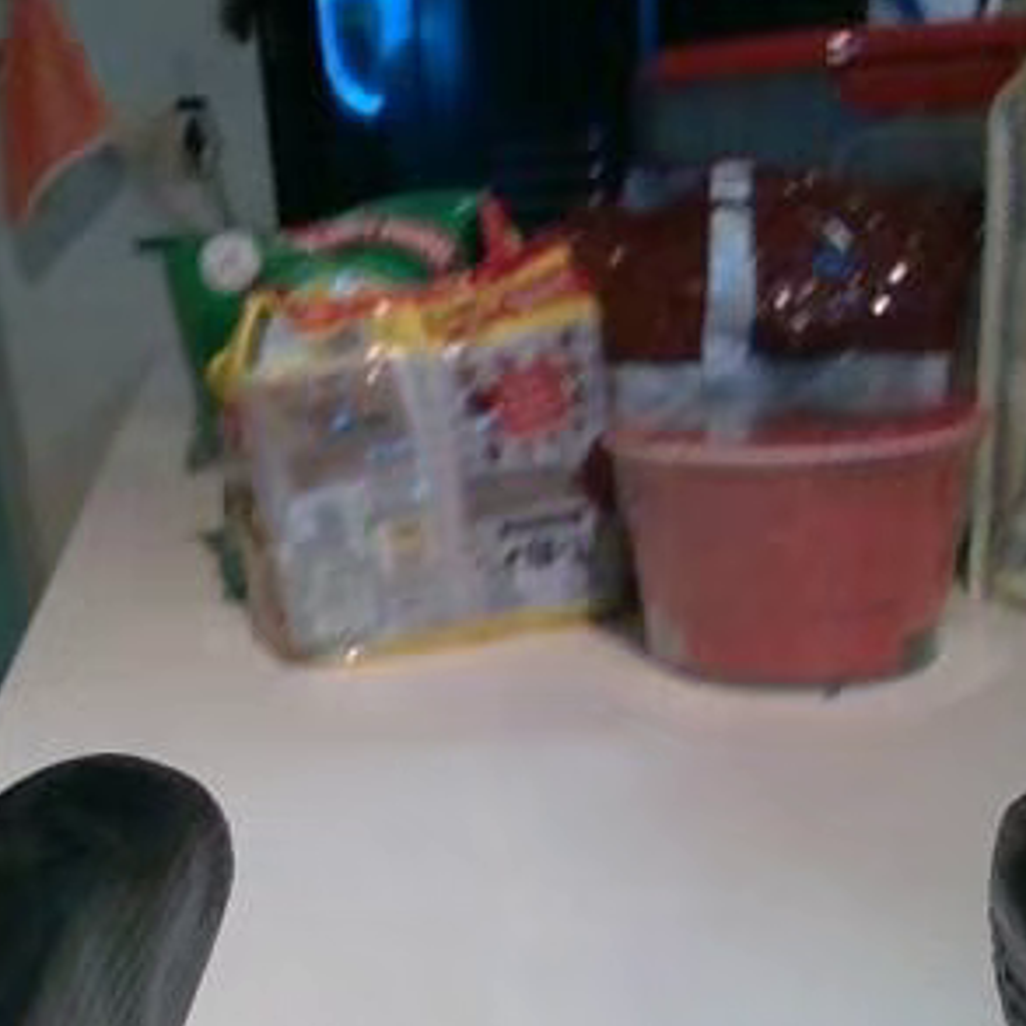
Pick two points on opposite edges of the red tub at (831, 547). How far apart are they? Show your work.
Actual size ≈ 10.5 cm
Edge pixels: (634, 558), (956, 541)
Size in the image = √((956 - 634)² + (558 - 541)²) = 322 px
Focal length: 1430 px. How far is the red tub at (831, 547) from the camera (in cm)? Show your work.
Depth = focal length · actual size / size in the image = 1430 · 10.5 / 322 = 46.6 cm
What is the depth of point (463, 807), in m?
0.413
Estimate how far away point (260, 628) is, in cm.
56.7
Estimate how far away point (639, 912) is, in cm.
34.4
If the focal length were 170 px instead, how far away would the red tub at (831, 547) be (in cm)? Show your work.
Depth = focal length · actual size / size in the image = 170 · 10.5 / 322 = 5.5 cm
